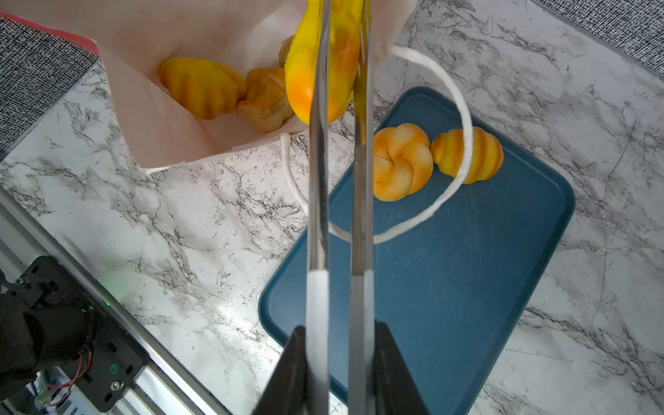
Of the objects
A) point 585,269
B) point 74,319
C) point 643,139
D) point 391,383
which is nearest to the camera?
point 391,383

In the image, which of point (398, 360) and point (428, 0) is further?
point (428, 0)

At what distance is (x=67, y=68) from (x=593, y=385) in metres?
0.844

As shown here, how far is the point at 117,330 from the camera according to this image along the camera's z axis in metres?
0.342

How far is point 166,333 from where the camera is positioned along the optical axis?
347mm

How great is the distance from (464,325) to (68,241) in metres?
0.537

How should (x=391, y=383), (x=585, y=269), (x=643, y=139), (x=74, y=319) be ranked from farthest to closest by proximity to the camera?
(x=643, y=139) > (x=585, y=269) > (x=74, y=319) > (x=391, y=383)

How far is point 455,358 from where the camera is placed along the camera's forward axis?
328 mm

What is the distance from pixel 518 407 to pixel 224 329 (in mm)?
371

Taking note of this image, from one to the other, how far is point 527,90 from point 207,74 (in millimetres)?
442

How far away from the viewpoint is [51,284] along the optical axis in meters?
0.349

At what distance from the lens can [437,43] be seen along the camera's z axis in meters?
0.399

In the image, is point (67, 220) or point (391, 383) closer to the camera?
point (391, 383)

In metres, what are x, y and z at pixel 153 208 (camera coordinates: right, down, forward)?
(-0.250, 0.000, 0.372)

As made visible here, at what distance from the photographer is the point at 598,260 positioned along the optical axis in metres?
0.345

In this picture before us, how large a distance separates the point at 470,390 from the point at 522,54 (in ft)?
1.482

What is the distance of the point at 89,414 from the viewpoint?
1.092 feet

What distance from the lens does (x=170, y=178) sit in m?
0.378

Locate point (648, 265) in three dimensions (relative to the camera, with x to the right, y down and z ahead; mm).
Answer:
(417, 71, 341)

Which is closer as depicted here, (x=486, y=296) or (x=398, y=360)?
(x=398, y=360)

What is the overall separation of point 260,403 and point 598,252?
0.466 metres

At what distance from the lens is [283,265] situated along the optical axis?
34.3 cm

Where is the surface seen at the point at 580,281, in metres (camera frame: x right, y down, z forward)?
(0.326, 0.090, 0.342)
